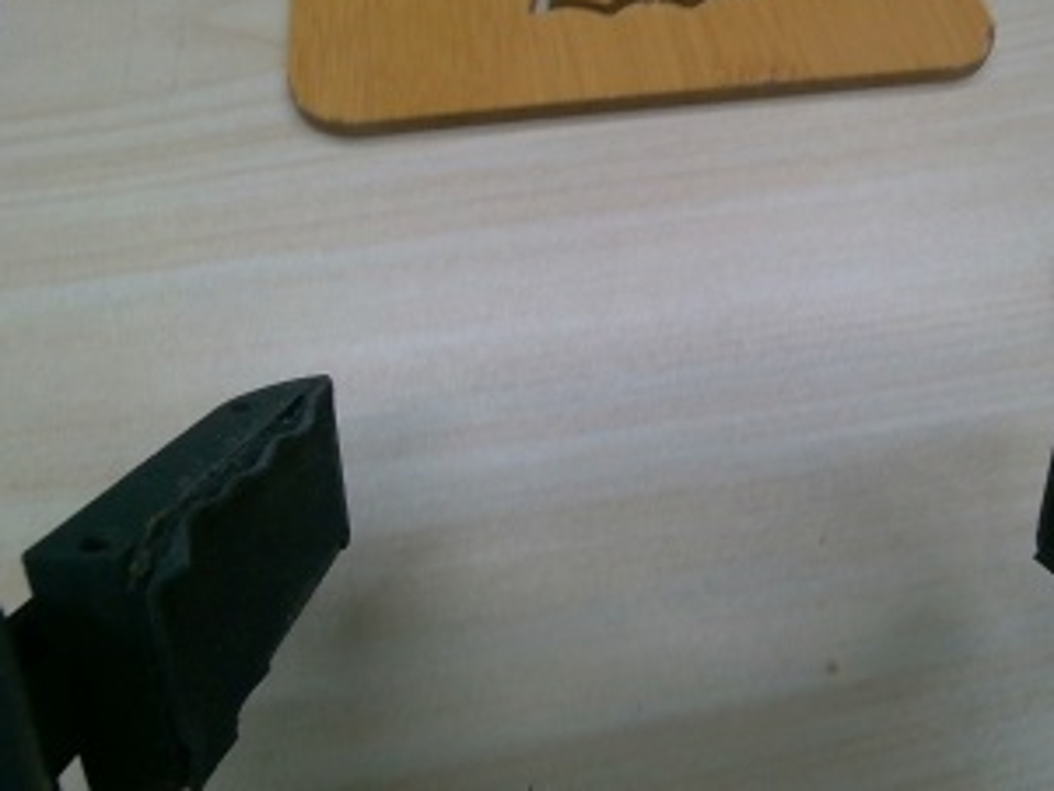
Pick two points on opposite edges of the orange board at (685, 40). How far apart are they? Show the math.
Real size: about 14.1 cm
Edges: (292, 40), (989, 40)
Apparent size = 989 - 292 = 697 px
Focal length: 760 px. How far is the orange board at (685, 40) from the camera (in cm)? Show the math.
Distance = focal length * real size / apparent size = 760 * 14.1 / 697 = 15.4 cm
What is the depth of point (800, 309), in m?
0.127
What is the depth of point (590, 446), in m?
0.116
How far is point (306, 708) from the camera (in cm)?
9.9
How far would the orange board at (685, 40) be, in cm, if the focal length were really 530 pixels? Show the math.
Distance = focal length * real size / apparent size = 530 * 14.1 / 697 = 10.7 cm
